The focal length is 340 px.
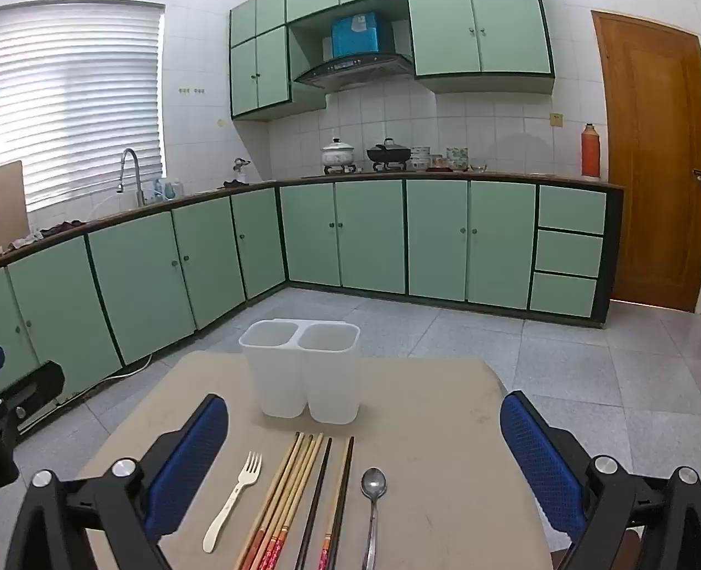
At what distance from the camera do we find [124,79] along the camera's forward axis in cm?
156.2

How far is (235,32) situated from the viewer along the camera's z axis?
83.68 inches

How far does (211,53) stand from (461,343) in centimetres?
277.9

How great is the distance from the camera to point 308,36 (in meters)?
2.129

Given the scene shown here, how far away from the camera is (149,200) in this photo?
6.345 ft

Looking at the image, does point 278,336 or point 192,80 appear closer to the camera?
point 278,336

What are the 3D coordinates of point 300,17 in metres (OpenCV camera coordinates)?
(-0.375, -1.899, 1.838)

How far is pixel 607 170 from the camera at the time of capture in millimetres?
1625

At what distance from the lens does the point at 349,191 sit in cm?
203.8

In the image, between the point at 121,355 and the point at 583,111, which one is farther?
the point at 583,111

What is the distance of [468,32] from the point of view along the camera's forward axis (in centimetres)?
141.1

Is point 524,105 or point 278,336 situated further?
point 524,105

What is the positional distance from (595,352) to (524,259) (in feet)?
2.049

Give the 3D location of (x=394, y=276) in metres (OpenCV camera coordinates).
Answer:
(0.273, -0.050, 2.079)

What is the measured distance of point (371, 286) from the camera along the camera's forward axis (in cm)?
219.1

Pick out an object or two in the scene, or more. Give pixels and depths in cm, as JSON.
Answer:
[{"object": "grey tiled floor", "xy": [611, 391], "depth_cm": 104.6}, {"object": "metal spoon", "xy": [373, 520], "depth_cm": 28.2}, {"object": "white two-compartment utensil holder", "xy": [303, 372], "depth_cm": 40.9}, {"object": "cream plastic fork", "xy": [234, 498], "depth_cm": 30.7}, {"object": "small beige table", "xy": [445, 474], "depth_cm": 32.9}]

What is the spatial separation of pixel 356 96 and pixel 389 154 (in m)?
0.745

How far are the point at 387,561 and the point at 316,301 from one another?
203.3 cm
